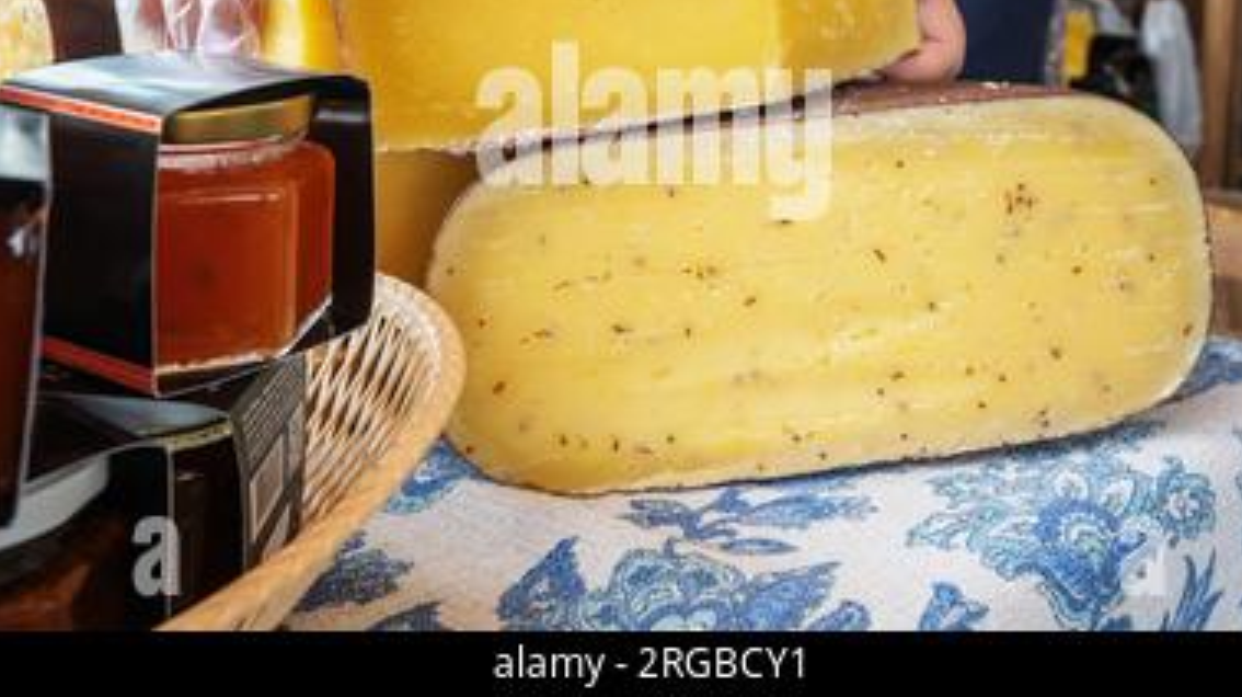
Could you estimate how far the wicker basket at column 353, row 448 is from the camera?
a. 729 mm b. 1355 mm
a
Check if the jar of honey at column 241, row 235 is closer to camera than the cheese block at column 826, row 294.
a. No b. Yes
b
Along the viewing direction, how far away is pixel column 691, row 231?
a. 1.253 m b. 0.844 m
b
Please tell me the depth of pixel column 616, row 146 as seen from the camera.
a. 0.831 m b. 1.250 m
a
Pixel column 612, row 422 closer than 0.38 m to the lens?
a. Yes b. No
b
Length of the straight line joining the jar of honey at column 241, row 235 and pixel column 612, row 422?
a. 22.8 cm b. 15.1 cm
a
